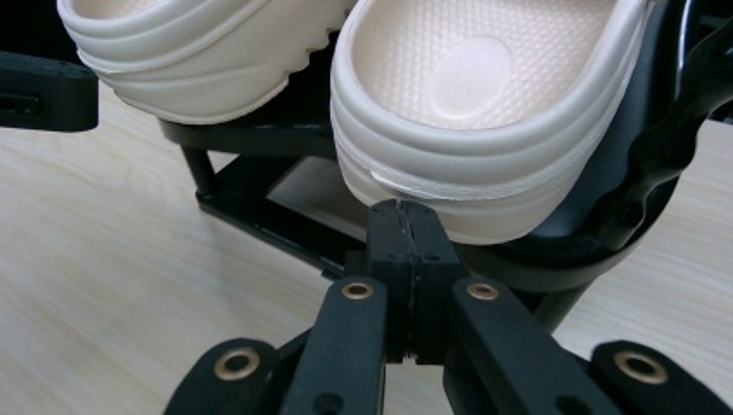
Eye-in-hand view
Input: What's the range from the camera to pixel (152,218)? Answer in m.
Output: 0.296 m
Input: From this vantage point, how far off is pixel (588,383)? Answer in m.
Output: 0.050 m
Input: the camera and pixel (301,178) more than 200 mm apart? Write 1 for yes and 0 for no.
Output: 1
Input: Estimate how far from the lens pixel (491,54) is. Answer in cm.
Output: 14.4 cm
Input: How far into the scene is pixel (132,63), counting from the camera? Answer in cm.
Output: 14.5 cm
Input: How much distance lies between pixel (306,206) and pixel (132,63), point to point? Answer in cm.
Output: 17.3 cm
